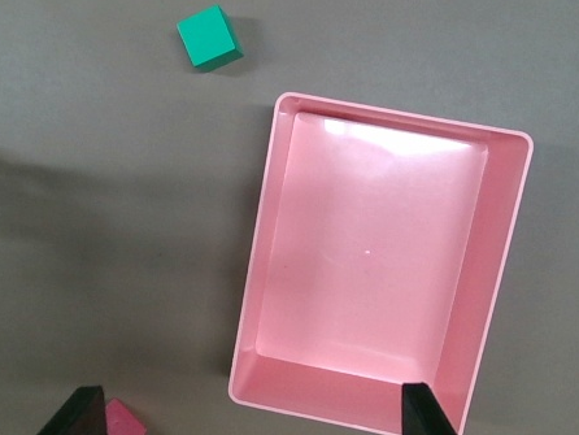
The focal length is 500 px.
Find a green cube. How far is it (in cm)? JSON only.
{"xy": [208, 34], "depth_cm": 52.0}
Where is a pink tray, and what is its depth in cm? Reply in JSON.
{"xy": [390, 207], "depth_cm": 57.4}
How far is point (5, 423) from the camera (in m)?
0.67
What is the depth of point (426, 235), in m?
0.57
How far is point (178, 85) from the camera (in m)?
0.58
